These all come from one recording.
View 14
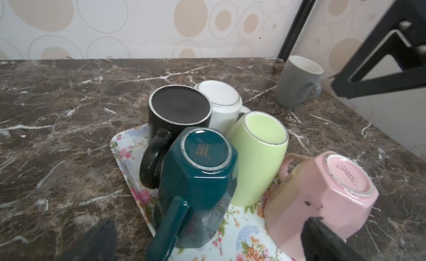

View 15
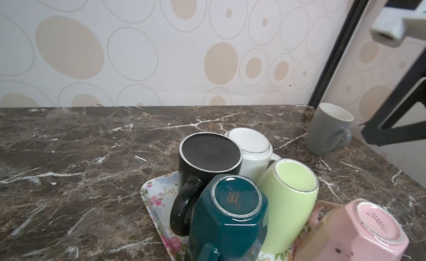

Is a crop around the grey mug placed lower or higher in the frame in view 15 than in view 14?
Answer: Lower
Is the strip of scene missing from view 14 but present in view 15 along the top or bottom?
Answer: Top
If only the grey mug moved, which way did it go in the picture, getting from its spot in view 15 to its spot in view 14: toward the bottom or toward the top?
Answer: Toward the top
